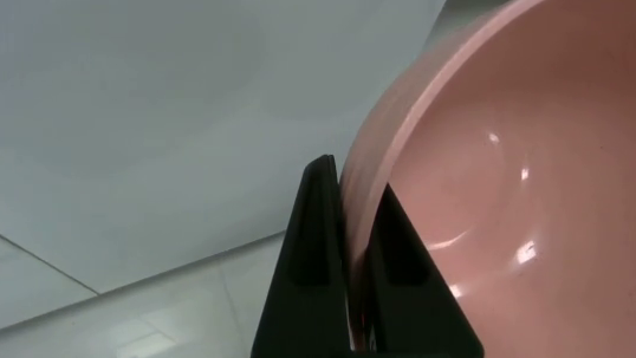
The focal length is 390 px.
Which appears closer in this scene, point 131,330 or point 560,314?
point 560,314

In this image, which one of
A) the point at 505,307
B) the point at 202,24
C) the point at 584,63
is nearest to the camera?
the point at 584,63

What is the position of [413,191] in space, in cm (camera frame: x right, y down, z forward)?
(3.9, 0.5, 16.0)

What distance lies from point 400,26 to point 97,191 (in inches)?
10.78

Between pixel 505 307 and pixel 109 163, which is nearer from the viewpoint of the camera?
pixel 505 307

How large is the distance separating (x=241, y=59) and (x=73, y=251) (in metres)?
0.263

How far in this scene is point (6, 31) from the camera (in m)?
0.185

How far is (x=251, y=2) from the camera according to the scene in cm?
22.8

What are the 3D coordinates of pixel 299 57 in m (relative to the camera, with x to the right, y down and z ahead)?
(-0.013, -0.087, 0.282)

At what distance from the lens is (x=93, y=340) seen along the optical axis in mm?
608

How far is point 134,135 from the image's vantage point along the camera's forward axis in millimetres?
277

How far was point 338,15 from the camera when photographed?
26.6 centimetres

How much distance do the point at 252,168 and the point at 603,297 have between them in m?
0.293

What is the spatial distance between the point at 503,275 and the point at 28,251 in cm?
38.2

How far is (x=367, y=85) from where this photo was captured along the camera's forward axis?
0.350 metres

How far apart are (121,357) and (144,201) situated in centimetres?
39.9

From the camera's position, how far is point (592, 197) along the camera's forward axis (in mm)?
169

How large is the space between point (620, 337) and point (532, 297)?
0.036 meters

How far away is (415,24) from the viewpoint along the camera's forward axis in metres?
0.308

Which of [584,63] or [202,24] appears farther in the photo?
[202,24]

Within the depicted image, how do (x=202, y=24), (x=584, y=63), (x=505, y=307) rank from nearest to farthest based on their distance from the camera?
1. (x=584, y=63)
2. (x=505, y=307)
3. (x=202, y=24)

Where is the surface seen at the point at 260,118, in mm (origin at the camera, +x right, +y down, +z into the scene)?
(-47, -50, 323)

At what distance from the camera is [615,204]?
0.167 m
